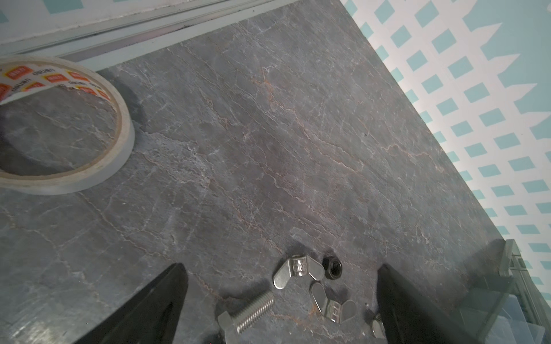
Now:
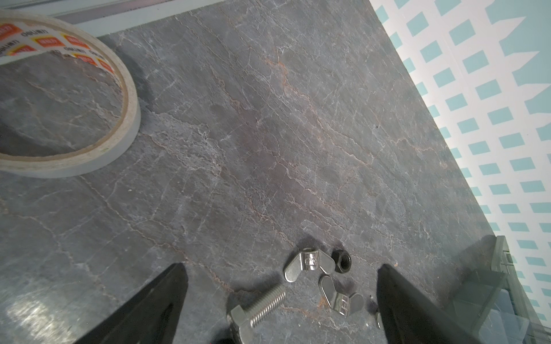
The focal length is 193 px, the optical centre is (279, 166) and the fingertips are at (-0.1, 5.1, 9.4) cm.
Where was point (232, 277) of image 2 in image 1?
[221, 284]
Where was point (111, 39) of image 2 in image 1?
[110, 72]
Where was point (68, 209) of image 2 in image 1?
[68, 222]
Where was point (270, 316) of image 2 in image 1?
[259, 323]
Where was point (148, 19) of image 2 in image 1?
[143, 52]
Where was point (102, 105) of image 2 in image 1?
[100, 128]
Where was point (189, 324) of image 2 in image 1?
[178, 330]
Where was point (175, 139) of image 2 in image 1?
[166, 155]
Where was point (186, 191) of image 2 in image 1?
[176, 203]
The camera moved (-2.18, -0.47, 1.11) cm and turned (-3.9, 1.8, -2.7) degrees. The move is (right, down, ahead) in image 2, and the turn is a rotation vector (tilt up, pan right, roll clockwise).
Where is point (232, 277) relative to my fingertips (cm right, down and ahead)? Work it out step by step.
Same point in image 1: (221, 284)
Lens distortion: small
With the camera's turn undone = (221, 284) rotated by (3.9, -1.8, 2.7) degrees = (212, 265)
Shift in x = 212 - 232 = -20 px
Pixels from centre = 212 - 279 = -67 px
Depth = (focal length · move right - pixels from centre · move ahead) / shift = (193 · (-2.18) - (-67) · 1.11) / (-20) = (-420.74 - (-74.37)) / (-20) = -346.37 / (-20) = 17.3 cm
Right of the camera ≈ -4.2 cm
Down from the camera ≈ 9.3 cm
Offset = (right, down, depth) - fingertips = (-4.2, 9.3, 17.3) - (-0.1, 5.1, 9.4) = (-4.1, 4.2, 7.9) cm
If I closed now, would that point be between the fingertips? no
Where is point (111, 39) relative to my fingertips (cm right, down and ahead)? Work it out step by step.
Same point in image 1: (110, 72)
Lens distortion: small
With the camera's turn undone = (110, 72) rotated by (3.9, -1.8, 2.7) degrees = (97, 43)
Shift in x = 97 - 111 = -14 px
Pixels from centre = 97 - 279 = -182 px
Depth = (focal length · move right - pixels from centre · move ahead) / shift = (193 · (-2.18) - (-182) · 1.11) / (-14) = (-420.74 - (-202.02)) / (-14) = -218.72 / (-14) = 15.6 cm
Right of the camera ≈ -13.7 cm
Down from the camera ≈ -9.6 cm
Offset = (right, down, depth) - fingertips = (-13.7, -9.6, 15.6) - (-0.1, 5.1, 9.4) = (-13.6, -14.7, 6.2) cm
If I closed now, would that point be between the fingertips? no
